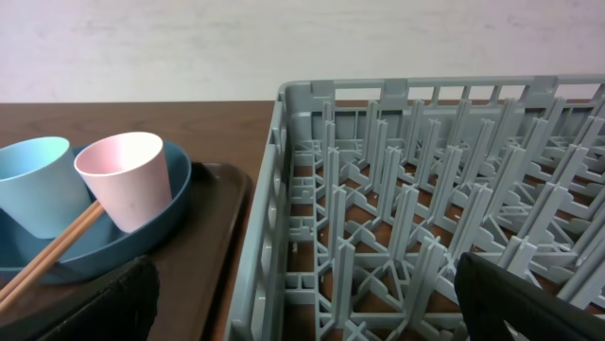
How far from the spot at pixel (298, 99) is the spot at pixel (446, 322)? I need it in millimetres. 291 mm.
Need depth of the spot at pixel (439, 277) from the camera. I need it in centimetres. 24.2 cm.
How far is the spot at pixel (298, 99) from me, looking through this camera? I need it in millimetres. 400 mm.
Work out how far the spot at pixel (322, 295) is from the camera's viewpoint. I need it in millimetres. 248 mm.
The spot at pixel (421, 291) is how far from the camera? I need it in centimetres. 20.5 cm.
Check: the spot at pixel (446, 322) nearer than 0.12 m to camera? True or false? False.
